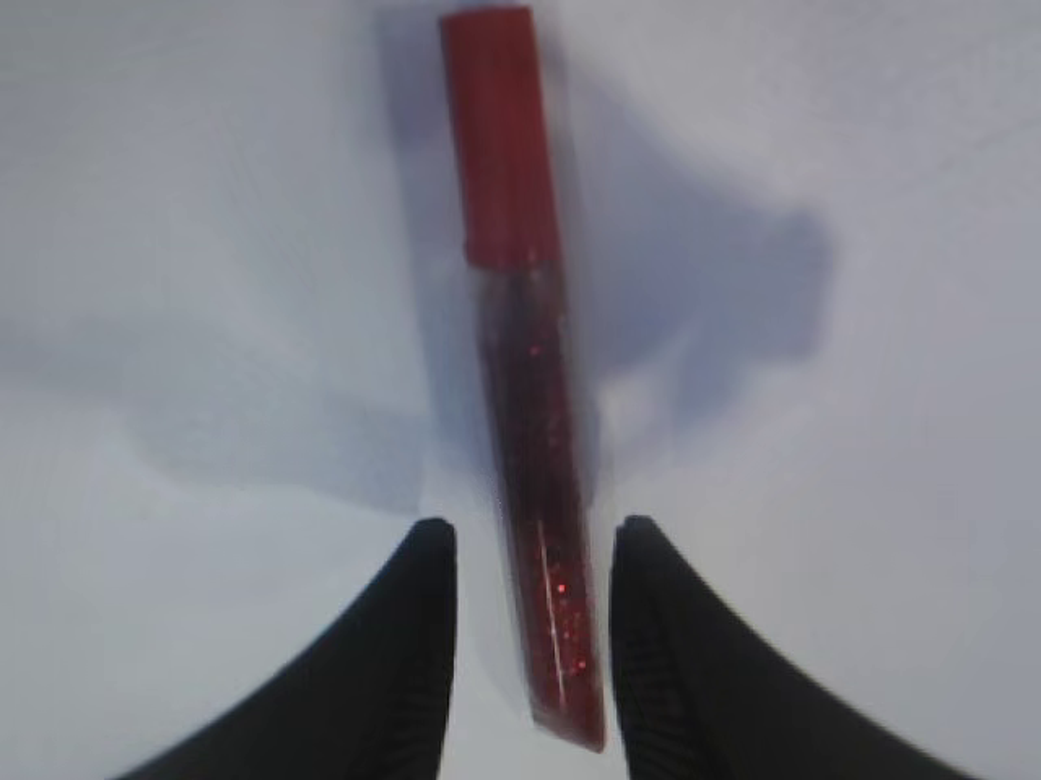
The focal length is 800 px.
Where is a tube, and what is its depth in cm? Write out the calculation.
Position in the image: (516, 372)
Edges: (484, 386), (573, 376)
Apparent span = sqrt((573 - 484)^2 + (386 - 376)^2) = 90 px
Physical span: about 1.4 cm
Distance = focal length * physical span / apparent span = 800 * 1.4 / 90 = 12.4 cm
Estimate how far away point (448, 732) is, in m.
0.165
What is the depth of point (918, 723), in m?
0.167
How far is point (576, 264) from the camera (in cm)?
12.2
